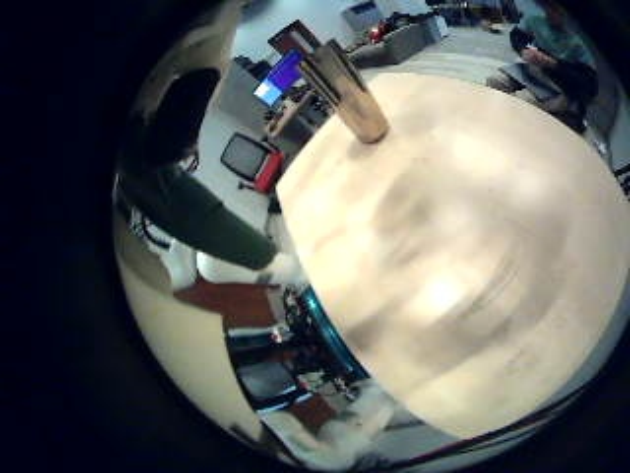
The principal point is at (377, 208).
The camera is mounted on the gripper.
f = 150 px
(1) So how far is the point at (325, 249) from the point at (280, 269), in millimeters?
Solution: Approximately 154 mm.
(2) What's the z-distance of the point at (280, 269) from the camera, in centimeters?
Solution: Approximately 34.9 cm.
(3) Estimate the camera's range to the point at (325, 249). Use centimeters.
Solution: Approximately 36.2 cm.
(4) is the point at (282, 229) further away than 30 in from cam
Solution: Yes.
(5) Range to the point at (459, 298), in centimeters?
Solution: Approximately 20.4 cm.
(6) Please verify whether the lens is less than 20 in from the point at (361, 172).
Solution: Yes.
